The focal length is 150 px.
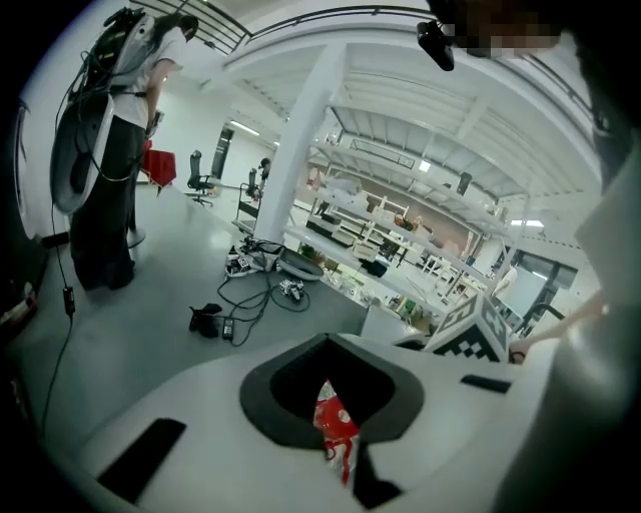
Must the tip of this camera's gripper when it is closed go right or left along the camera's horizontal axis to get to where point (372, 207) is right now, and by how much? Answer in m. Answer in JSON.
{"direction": "right", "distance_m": 0.397}

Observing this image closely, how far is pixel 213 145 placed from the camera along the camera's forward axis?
296.0cm

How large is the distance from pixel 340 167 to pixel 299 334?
181.7cm

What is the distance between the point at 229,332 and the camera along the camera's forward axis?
622 millimetres

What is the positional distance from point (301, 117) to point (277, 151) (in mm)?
375

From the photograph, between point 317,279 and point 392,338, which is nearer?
point 392,338

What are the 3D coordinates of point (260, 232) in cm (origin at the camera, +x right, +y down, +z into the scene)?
(-64.1, -25.7, 146.3)

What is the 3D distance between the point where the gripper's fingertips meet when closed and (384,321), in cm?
94.3

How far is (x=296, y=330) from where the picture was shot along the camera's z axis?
0.835 metres

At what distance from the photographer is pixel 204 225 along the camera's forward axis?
59.92 inches

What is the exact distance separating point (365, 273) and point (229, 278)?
104.3 cm

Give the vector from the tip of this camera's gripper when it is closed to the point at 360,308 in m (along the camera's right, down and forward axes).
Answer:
(0.305, 0.380, 1.144)

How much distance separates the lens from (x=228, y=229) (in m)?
1.687

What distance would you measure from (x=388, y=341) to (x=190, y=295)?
116.4cm

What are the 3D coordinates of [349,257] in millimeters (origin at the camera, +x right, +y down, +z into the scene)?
(226, -10, 1339)

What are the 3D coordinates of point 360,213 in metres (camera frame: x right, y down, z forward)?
(0.289, -0.354, 1.163)

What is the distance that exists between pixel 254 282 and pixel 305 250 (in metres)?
0.778

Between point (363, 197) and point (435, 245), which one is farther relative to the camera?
point (363, 197)

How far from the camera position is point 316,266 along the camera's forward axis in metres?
1.460

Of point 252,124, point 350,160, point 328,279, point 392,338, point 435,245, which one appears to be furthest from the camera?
point 252,124

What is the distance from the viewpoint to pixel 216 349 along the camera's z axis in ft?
1.771

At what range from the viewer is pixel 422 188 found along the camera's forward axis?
1174mm

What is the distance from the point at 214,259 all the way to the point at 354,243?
1368mm

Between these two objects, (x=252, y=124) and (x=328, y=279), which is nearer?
(x=328, y=279)

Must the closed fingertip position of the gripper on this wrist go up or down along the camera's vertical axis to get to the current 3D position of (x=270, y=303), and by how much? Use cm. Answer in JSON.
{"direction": "down", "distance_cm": 24.3}

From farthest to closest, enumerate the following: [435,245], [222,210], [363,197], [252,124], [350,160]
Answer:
[252,124] → [222,210] → [350,160] → [363,197] → [435,245]

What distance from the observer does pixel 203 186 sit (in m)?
2.616
